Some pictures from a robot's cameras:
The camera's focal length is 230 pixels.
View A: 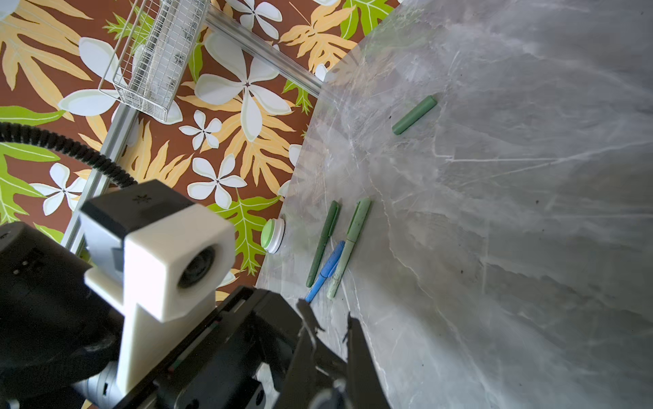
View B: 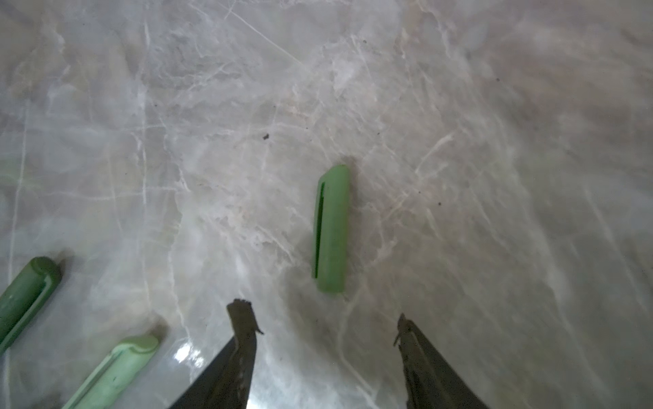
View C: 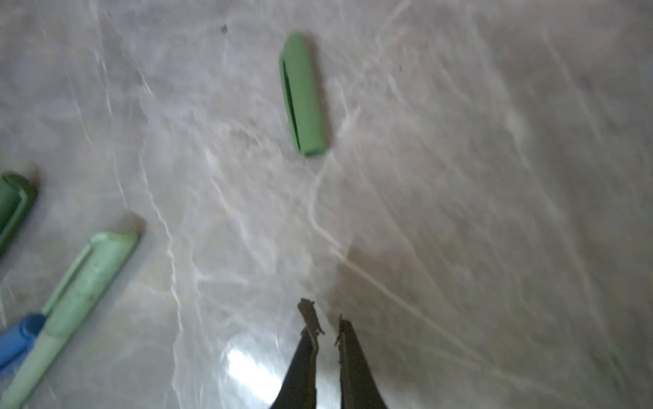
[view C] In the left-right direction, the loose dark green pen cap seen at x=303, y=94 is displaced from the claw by 0.01 metres to the left.
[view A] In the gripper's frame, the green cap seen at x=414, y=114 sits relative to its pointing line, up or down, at 0.05 metres up.
